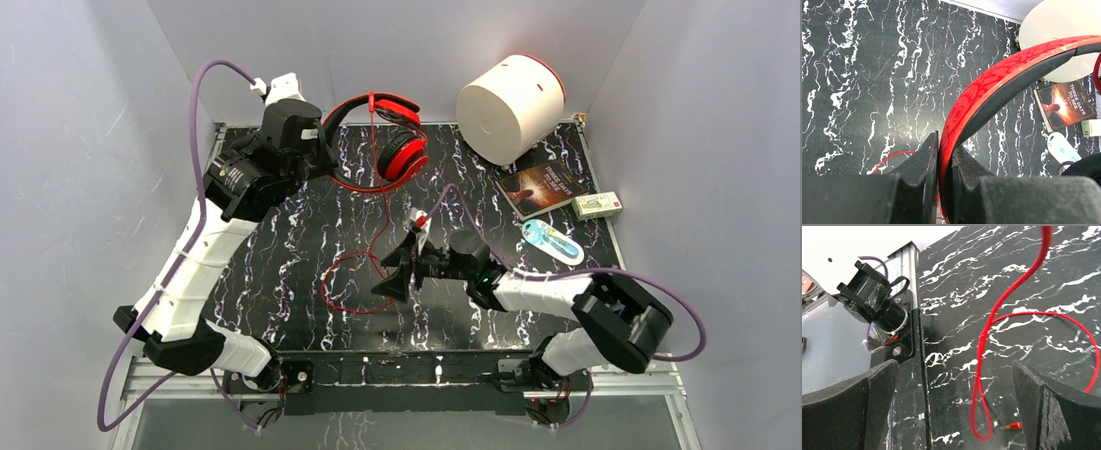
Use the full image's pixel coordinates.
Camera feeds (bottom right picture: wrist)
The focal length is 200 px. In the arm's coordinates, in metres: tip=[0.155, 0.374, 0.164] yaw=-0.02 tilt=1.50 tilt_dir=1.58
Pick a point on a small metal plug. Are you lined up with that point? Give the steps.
Small metal plug: at (1012, 426)
Spot straight below the gripper: (1007, 414)
Error right in the image ~ 0.004 m
Error up in the image ~ -0.016 m
Image right, in the arm's axes = (cos(yaw), sin(yaw)) = (cos(-0.02), sin(-0.02)) = (1.000, -0.020)
Image up, in the arm's axes = (-sin(yaw), cos(yaw)) = (0.020, 1.000)
Move = error right * image right + error up * image up = 0.004 * (1.000, -0.020) + (-0.016) * (0.020, 1.000) = (0.004, -0.016) m
Goal = tip + move = (0.155, 0.374) + (0.004, -0.016) = (0.159, 0.358) m
Length of the move = sqrt(0.004**2 + (-0.016)**2) = 0.016 m
Lined up (within 0.02 m)? 0.016 < 0.02, so yes
